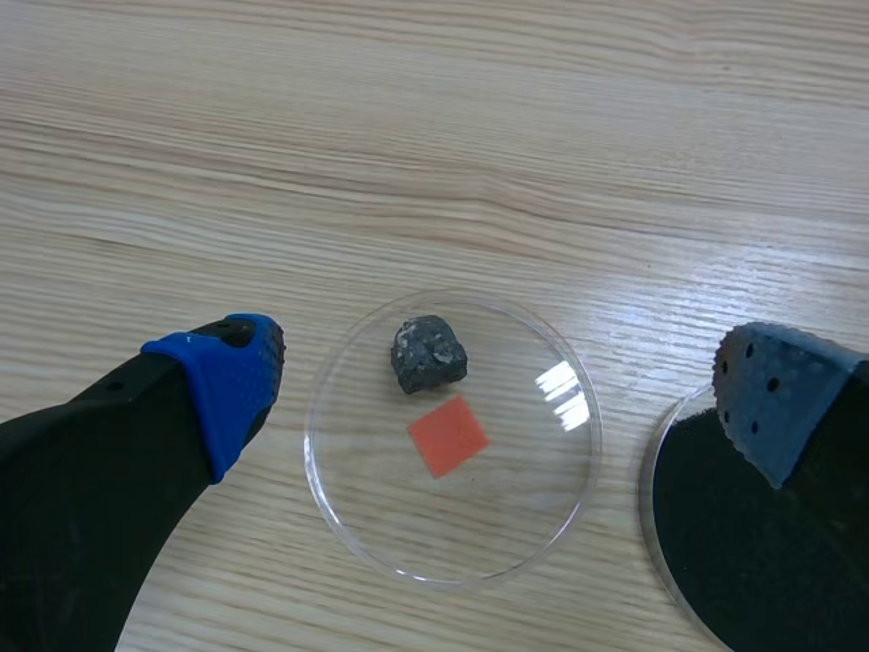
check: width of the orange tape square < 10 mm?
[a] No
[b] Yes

a

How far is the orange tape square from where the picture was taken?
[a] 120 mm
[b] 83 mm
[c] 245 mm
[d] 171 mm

d

